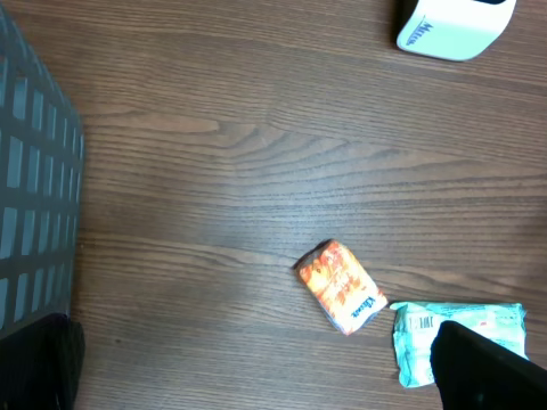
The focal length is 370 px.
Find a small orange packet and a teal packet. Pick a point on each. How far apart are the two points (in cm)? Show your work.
Small orange packet: pixel (340, 284), depth ≈ 33.8 cm
Teal packet: pixel (495, 320), depth ≈ 34.2 cm
Offset in the image plane ≈ 15.1 cm
Depth offset = 34.2 - 33.8 = 0.4 cm
Distance = √(offset in the image plane² + depth offset²) = √(15.1² + 0.4²) = 15.1 cm
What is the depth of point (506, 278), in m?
0.383
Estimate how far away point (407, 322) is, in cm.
35.2
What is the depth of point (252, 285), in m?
0.359
